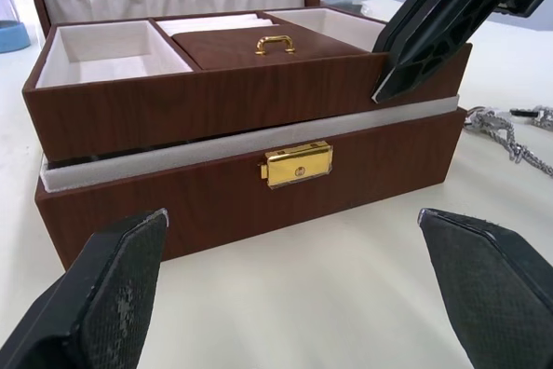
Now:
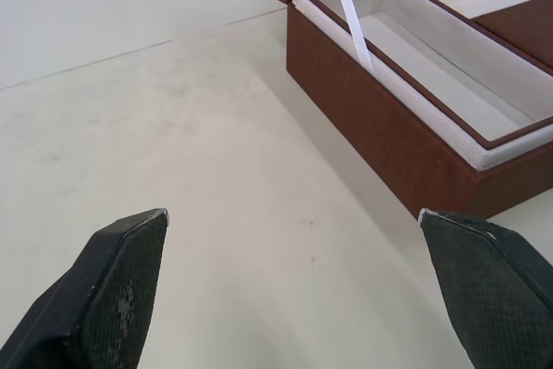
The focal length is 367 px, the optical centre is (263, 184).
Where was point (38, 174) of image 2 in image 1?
out of view
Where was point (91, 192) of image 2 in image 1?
out of view
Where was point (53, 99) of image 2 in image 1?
out of view
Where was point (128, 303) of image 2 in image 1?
on the gripper
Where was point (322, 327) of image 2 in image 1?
out of view
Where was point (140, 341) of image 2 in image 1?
on the gripper
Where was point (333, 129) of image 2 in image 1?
hidden
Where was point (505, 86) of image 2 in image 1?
hidden
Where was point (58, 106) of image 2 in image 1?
out of view
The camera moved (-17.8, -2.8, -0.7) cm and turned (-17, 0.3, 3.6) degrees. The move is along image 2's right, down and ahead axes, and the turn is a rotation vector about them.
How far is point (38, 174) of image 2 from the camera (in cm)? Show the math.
Match in image 1: out of view, so can't triangulate
Depth by eye ~ 22.2 cm
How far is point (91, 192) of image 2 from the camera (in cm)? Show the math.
Match in image 1: out of view, so can't triangulate
Depth by eye ~ 21.2 cm
